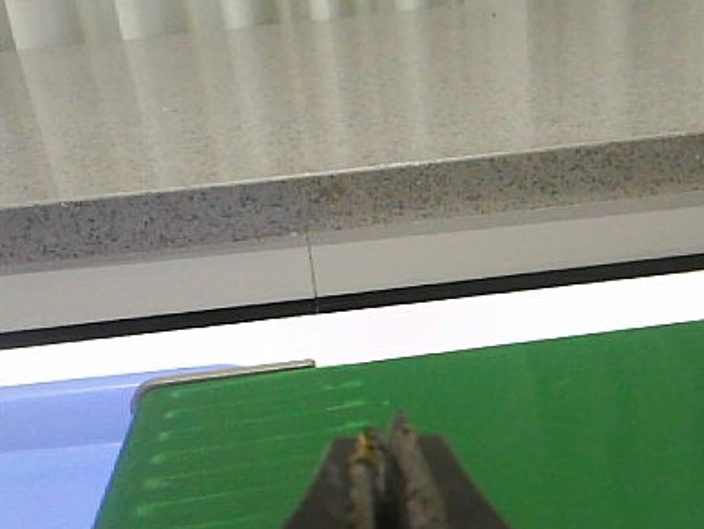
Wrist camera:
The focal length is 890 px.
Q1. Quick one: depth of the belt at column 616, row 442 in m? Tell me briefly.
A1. Roughly 0.311 metres.

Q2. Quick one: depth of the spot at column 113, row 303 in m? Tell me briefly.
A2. Roughly 0.586 metres.

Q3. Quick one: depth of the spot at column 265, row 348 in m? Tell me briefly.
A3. Roughly 0.547 metres.

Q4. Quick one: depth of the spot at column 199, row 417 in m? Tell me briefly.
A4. Roughly 0.360 metres.

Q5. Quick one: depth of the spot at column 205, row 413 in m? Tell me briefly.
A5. Roughly 0.362 metres.

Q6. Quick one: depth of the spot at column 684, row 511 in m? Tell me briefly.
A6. Roughly 0.276 metres.

